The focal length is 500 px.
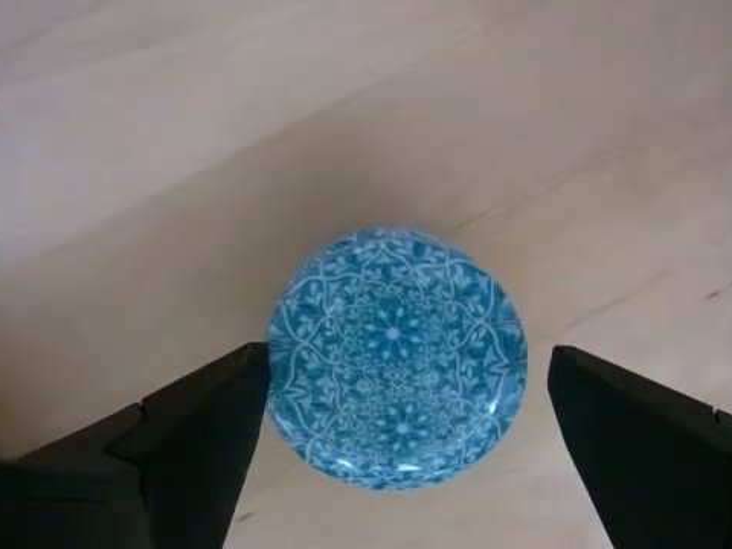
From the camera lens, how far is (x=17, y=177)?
0.418 ft

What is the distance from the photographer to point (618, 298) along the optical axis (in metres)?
0.158

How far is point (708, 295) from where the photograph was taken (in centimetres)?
16.2

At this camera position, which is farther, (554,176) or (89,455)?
(554,176)

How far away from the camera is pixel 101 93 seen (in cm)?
12.6

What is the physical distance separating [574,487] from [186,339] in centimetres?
14.0

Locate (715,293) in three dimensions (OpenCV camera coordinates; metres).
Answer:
(0.115, 0.006, 0.162)

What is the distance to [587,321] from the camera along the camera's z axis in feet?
0.519

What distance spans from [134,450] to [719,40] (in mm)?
180

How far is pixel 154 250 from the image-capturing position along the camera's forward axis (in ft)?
0.445

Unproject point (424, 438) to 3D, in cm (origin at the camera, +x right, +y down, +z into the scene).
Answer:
(1.4, 3.8, 11.4)

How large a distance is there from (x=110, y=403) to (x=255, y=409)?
71mm

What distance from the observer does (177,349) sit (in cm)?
14.2

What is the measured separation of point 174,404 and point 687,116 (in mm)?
160

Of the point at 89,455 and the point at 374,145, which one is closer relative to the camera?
the point at 89,455

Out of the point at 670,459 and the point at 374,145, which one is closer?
the point at 670,459

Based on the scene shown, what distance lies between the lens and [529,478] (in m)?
0.168
